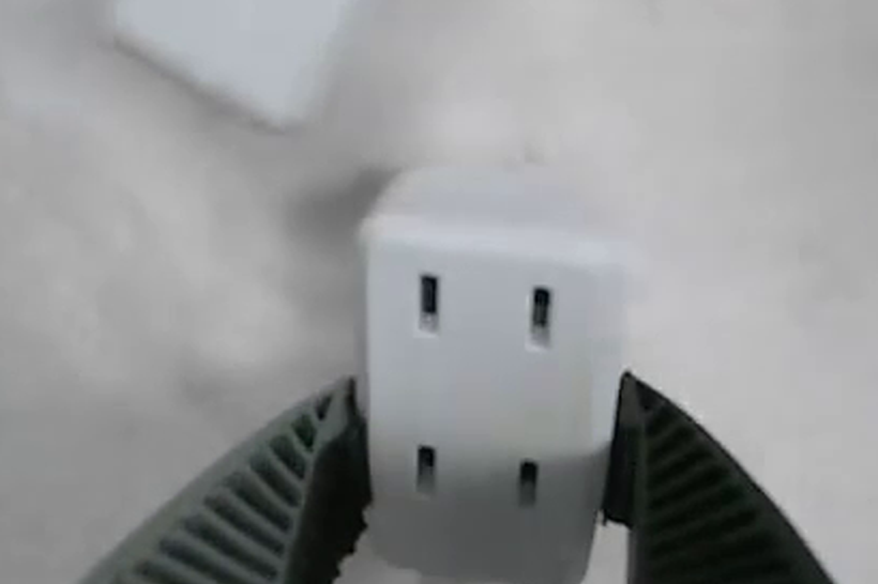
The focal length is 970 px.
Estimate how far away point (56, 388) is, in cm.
12.0
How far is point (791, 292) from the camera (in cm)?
11.5
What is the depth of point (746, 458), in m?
0.126
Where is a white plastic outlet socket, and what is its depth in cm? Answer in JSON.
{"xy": [489, 332], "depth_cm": 10.1}
